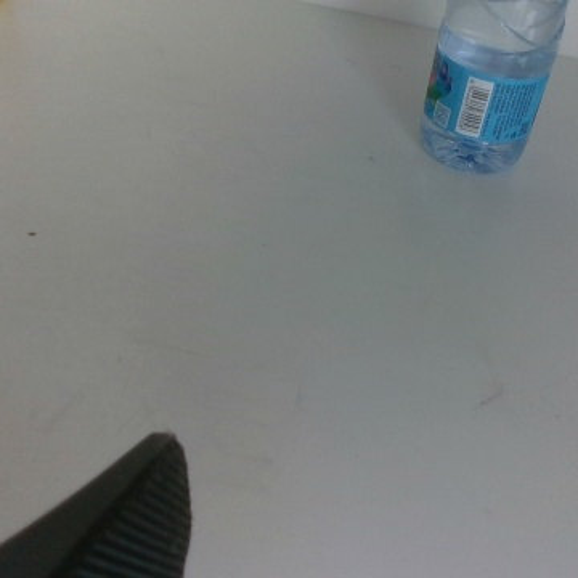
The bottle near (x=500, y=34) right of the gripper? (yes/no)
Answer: Yes
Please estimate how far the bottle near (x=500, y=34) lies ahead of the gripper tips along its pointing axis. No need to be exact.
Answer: About 12 in
